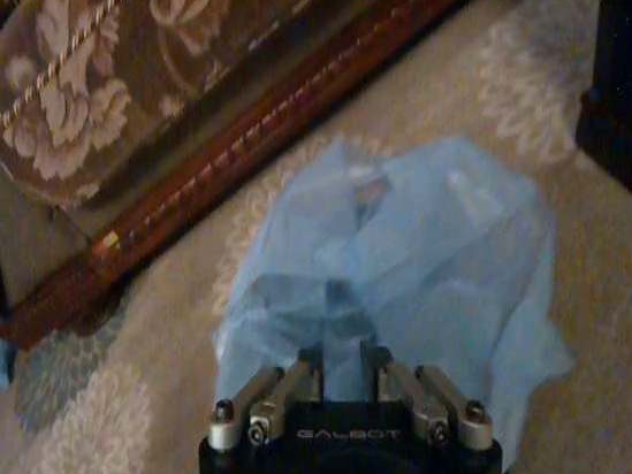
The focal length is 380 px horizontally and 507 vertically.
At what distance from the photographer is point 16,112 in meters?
0.57

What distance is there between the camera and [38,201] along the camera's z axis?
709 millimetres

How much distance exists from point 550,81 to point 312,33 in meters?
0.44

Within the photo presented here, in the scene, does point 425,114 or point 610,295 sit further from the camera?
point 425,114

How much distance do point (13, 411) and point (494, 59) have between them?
128.3 cm

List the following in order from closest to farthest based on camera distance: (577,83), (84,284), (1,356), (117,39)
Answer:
(117,39) < (577,83) < (84,284) < (1,356)

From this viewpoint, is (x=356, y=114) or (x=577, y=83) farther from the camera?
(x=356, y=114)

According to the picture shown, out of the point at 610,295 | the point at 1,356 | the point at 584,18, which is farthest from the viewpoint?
the point at 1,356

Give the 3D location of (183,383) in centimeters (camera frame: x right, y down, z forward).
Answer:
(-25.8, 21.5, 72.7)

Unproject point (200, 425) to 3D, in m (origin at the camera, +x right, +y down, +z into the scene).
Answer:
(-0.205, 0.251, 0.663)

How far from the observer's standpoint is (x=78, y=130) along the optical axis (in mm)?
595

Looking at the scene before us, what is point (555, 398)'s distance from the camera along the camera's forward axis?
447mm

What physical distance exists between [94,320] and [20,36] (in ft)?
1.77

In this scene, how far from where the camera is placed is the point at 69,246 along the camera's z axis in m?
0.78

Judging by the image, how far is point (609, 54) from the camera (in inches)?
18.90

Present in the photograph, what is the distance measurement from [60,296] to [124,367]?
0.604 ft

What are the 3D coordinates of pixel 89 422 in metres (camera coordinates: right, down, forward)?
(-0.483, 0.297, 0.791)

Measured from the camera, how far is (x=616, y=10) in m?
0.45

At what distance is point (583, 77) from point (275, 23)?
53.1 centimetres

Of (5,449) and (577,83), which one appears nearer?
(577,83)

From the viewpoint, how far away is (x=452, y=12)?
0.88 metres

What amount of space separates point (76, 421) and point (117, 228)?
333mm

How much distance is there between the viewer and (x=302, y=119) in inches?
31.15
